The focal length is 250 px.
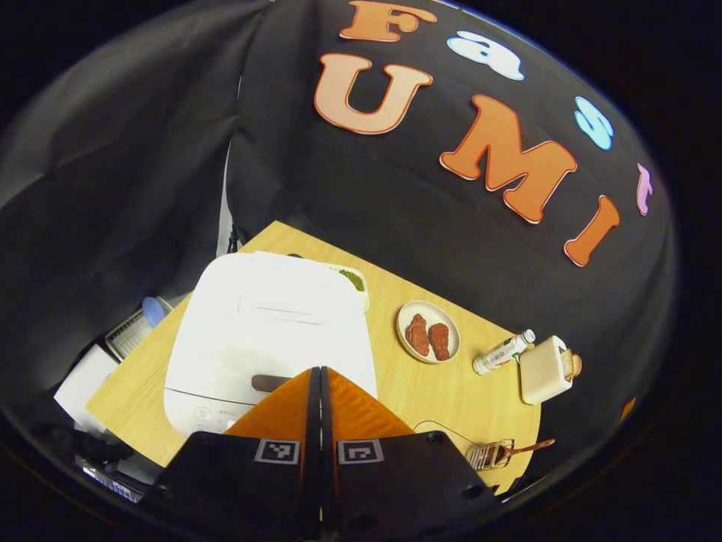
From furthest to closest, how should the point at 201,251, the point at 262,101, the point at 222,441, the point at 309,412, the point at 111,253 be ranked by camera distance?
the point at 201,251, the point at 262,101, the point at 111,253, the point at 309,412, the point at 222,441

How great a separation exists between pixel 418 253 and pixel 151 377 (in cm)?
81.4

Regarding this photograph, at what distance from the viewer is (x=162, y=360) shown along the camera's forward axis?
0.992 feet

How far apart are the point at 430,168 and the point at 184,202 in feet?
2.73

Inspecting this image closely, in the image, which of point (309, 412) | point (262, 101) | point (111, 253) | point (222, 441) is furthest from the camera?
point (262, 101)

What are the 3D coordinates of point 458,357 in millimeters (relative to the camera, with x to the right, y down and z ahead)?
(288, 270, 608)

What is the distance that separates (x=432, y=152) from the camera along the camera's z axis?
57.0 cm

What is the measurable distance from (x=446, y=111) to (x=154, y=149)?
0.81 meters

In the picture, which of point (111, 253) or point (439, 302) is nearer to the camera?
point (111, 253)

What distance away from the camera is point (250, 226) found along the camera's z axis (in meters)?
1.00

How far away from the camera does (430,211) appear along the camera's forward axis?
2.235 ft

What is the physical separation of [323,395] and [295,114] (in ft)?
2.82

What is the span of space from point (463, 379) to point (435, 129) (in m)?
0.76

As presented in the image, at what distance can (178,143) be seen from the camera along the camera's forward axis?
0.48 metres

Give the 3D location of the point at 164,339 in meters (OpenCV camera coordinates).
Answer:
(-0.377, 0.154, 0.335)

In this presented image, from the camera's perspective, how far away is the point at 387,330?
23.45 inches

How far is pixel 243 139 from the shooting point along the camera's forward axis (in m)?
0.70

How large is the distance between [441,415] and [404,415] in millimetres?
104

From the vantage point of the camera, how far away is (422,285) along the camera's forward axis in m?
0.86

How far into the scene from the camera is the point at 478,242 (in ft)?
2.22

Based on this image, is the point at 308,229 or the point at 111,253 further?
the point at 308,229

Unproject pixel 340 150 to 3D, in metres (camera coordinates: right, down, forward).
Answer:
(-0.048, -0.421, 0.657)
